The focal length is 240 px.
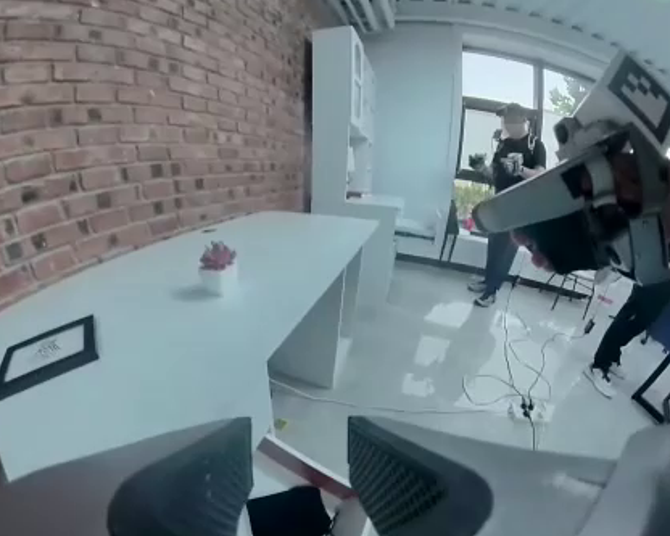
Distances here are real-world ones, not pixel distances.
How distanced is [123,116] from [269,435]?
0.910 m

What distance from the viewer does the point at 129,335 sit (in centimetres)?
24.4

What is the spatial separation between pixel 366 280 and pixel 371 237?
1.024ft

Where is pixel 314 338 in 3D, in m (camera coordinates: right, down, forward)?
(-0.079, 0.291, 0.962)

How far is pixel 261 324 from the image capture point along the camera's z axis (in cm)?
30.6

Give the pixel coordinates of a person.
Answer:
(512, 190)

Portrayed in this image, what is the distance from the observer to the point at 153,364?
0.209 m

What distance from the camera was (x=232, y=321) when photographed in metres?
0.306

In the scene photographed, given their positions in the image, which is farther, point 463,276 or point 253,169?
point 463,276

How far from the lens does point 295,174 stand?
59.02 inches

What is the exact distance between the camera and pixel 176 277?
0.422 meters

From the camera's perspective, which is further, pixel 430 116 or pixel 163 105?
pixel 430 116

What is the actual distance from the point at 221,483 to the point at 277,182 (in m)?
1.400

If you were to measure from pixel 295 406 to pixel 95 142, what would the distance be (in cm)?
117.1

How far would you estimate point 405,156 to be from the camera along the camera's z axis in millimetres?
2462

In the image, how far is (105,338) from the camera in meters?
0.229

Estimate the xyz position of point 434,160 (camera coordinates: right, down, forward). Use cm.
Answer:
(103.5, -112.1, 241.3)

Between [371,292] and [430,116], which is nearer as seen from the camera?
[371,292]
